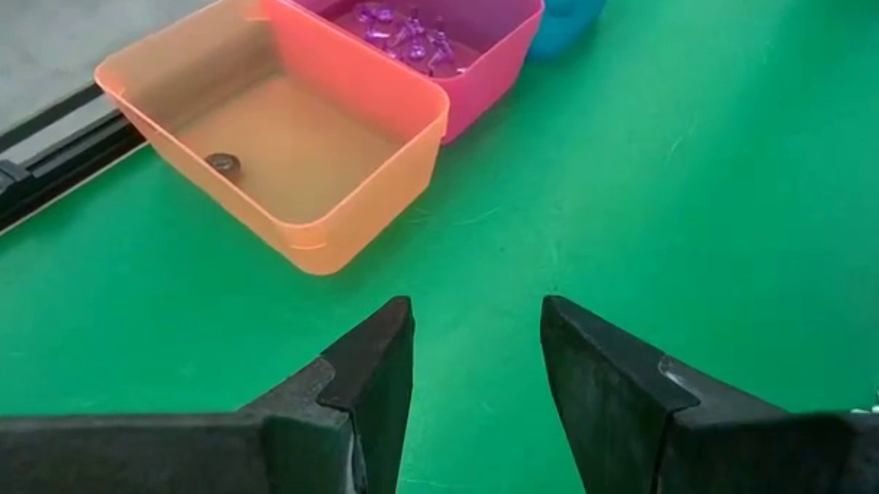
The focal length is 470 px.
the orange bin at 359,190 separation from fingertips - 14.8 centimetres
